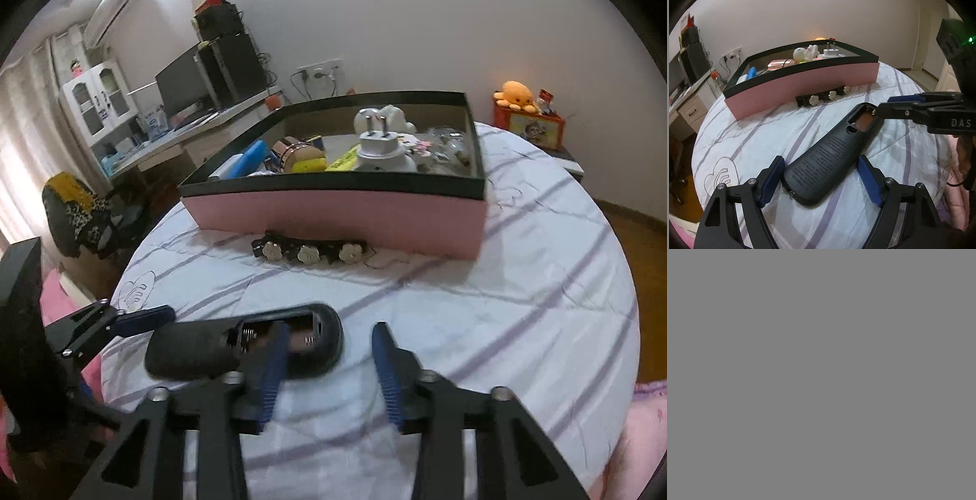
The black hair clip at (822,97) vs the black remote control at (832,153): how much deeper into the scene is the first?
2.9 inches
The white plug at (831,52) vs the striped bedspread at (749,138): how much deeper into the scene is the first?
2.2 inches
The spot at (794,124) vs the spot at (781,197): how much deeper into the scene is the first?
2.4 inches
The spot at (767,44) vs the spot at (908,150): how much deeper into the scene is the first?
32.3 inches
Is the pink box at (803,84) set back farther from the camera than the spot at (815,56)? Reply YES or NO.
NO
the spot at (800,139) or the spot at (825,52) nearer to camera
the spot at (800,139)
